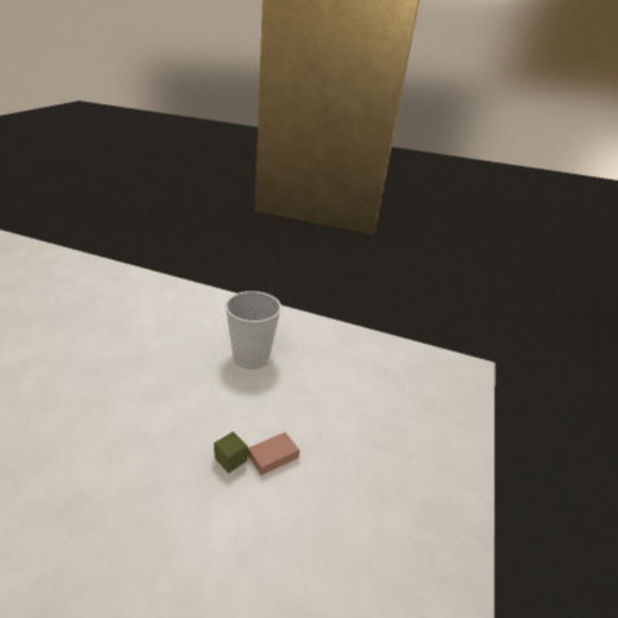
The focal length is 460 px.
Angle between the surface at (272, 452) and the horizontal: 0°
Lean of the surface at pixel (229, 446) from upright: 89°
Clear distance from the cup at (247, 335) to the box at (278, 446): 149 mm
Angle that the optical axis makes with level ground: 33°
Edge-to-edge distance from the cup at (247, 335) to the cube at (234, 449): 156 mm
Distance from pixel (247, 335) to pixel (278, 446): 179 mm
